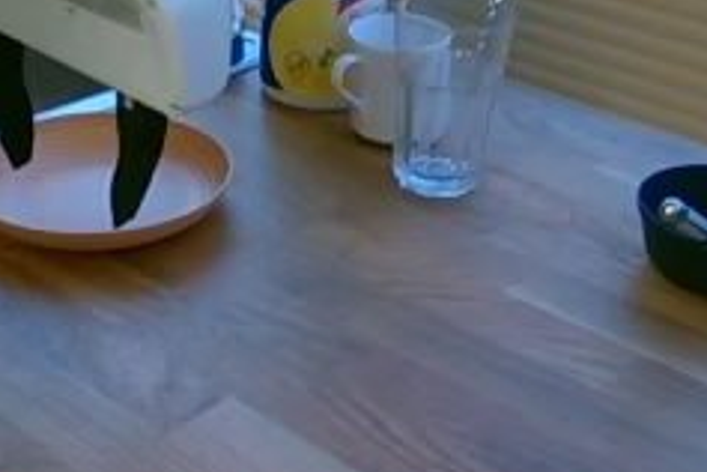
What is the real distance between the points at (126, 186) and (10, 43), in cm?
10.5
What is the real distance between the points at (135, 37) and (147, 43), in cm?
0.8
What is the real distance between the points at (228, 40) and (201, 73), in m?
0.02
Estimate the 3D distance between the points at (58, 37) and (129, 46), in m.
0.05
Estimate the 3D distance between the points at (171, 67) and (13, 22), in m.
0.12
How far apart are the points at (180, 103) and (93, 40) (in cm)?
6.0
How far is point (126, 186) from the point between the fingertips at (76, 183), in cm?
5.9
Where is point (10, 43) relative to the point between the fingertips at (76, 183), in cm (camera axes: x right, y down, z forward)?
-3.2, -7.6, -3.8
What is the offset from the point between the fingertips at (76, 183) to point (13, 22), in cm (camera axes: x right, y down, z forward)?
-2.5, -8.1, -6.7
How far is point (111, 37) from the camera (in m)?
0.58
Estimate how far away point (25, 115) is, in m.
0.69
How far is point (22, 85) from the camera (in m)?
0.68
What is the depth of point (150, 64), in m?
0.58
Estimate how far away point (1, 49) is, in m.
0.66
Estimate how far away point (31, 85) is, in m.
0.69
